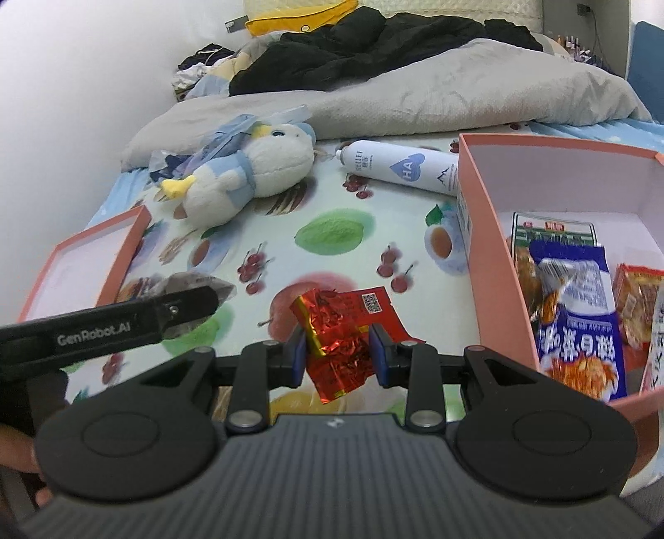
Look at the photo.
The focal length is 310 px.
(1) Which sits closer to the camera, the crinkled red foil snack packet or pixel <280, 8>, in this frame? It may not be in the frame, in which case answer 'n/a'.
Solution: the crinkled red foil snack packet
(2) Can you see a pink box? Reply YES or NO.
Solution: YES
(3) Depth of pixel <342, 88> from the viewer? (Unit: mm)
Solution: roughly 599 millimetres
